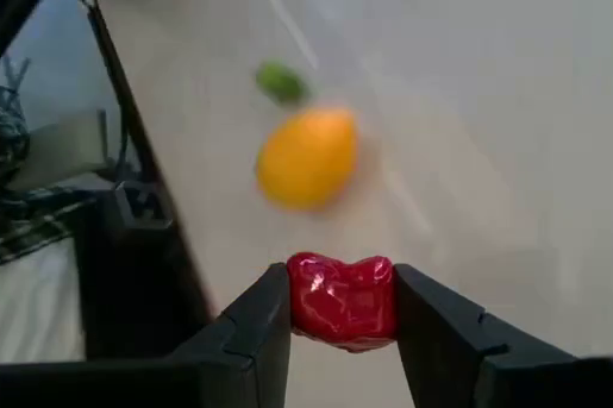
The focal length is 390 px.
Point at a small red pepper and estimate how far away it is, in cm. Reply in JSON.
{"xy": [342, 293], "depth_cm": 10.0}
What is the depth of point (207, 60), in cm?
36.9
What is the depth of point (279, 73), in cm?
29.6
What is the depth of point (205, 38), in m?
0.37
